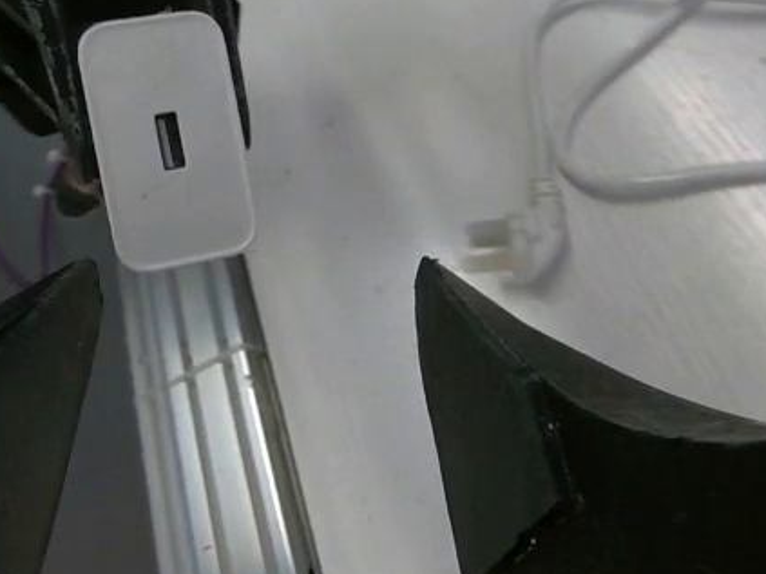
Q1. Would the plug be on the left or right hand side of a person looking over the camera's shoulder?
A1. right

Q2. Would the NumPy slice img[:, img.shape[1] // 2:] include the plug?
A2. yes

